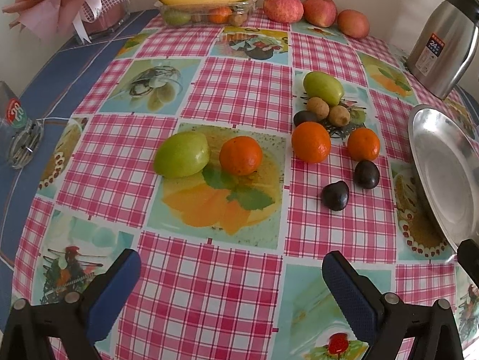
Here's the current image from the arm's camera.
To grasp the green fruit located at 183,155, the gripper must open about 5cm.
The estimated width of the small orange located at 240,153 is 4cm.
Measured from the camera, the green fruit located at 183,155 is 17cm away.
In camera coordinates, the small orange located at 240,153 has a depth of 18cm.
